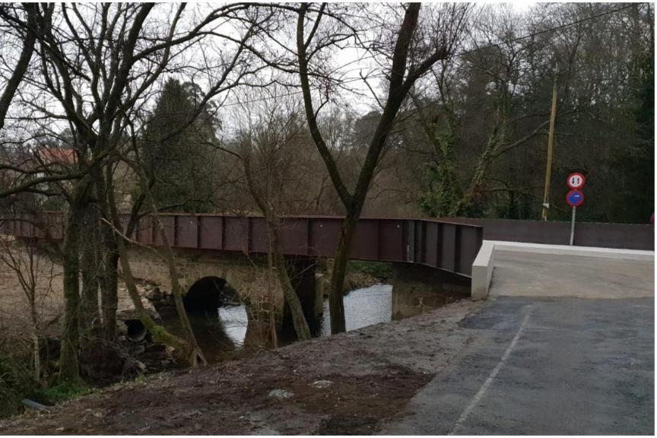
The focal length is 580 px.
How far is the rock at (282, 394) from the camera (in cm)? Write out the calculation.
Edges: (268, 393), (293, 396)
Physical size ~ 24.6 cm
Size in pixels = sqrt((293 - 268)**2 + (396 - 393)**2) = 25 px
Depth = focal length * physical size / size in pixels = 580 * 24.6 / 25 = 570.7 cm
